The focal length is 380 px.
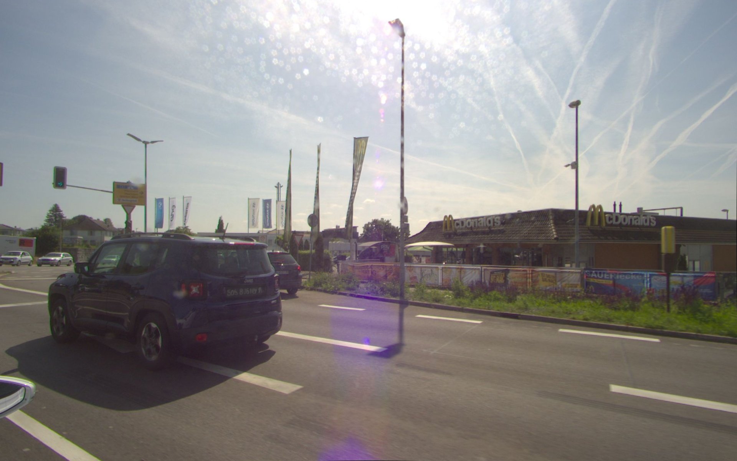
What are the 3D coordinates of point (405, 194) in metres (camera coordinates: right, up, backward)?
(1.24, 1.41, -12.85)

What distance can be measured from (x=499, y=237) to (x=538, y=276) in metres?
7.25

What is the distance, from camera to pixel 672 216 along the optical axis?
25.7m

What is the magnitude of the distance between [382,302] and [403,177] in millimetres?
4143

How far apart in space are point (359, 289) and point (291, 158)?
57.2 ft

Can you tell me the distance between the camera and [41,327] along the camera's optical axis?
6850mm

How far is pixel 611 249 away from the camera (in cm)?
2347

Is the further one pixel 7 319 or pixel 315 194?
pixel 315 194

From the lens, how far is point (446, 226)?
29.1 meters

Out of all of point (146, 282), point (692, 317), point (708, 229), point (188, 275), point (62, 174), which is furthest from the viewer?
point (708, 229)

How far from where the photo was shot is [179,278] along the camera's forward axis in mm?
4384

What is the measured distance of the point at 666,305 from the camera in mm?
8949

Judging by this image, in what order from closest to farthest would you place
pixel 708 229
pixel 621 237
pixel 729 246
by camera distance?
pixel 621 237
pixel 708 229
pixel 729 246

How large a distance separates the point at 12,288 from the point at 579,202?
21823mm

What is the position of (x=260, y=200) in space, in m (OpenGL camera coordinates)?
(-13.66, 4.50, -47.46)

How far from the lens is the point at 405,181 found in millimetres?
12838

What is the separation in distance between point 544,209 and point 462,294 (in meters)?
12.6

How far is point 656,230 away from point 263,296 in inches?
1062

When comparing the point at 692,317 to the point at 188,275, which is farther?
the point at 692,317

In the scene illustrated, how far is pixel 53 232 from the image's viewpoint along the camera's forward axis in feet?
228

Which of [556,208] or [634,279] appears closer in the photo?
[634,279]

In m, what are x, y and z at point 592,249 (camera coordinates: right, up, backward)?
(12.76, -0.68, -21.52)

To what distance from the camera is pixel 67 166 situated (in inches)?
959
